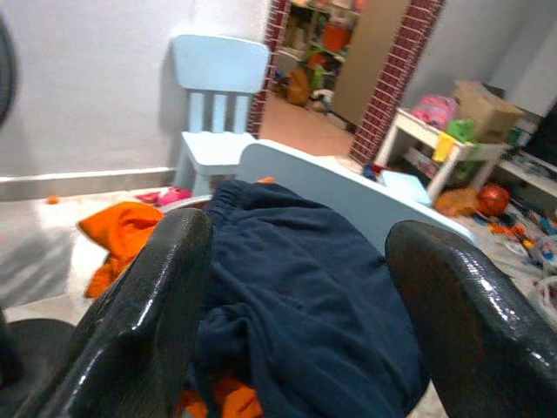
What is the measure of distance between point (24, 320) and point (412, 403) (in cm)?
92.0

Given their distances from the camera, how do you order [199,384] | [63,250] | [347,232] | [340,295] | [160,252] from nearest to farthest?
[160,252], [199,384], [340,295], [347,232], [63,250]

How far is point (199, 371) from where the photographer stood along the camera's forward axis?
9.37 inches

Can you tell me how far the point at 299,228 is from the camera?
0.450 metres

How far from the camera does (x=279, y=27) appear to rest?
136.8cm

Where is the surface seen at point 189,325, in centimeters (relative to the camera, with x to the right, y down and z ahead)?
(-2.1, 2.7, 7.9)

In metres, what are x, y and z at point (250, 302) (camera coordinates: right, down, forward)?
(-0.022, 0.069, 0.254)

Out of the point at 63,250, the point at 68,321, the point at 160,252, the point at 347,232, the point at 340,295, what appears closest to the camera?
the point at 160,252

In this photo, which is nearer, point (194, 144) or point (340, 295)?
point (340, 295)

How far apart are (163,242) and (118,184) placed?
4.672 ft

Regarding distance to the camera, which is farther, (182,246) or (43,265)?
(43,265)

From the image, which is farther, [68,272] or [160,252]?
[68,272]

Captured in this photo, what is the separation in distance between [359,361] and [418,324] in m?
0.210

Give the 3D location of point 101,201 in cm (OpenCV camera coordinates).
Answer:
(-67.0, -2.4, 131.0)

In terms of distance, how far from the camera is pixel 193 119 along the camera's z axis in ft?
4.389

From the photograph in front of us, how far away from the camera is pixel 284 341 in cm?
23.3

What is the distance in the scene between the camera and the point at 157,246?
0.074 metres

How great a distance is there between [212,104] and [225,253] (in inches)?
44.55

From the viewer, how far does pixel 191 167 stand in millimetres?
1362

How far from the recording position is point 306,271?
1.094 feet

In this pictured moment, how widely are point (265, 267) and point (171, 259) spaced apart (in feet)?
0.860

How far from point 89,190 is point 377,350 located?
1301 millimetres

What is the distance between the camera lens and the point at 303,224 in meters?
0.454
